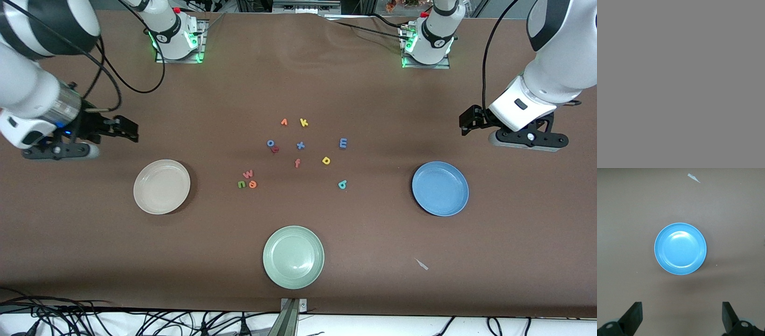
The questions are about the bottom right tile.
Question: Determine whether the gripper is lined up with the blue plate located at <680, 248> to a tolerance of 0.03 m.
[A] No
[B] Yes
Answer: A

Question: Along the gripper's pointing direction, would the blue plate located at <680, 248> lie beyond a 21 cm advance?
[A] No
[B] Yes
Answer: B

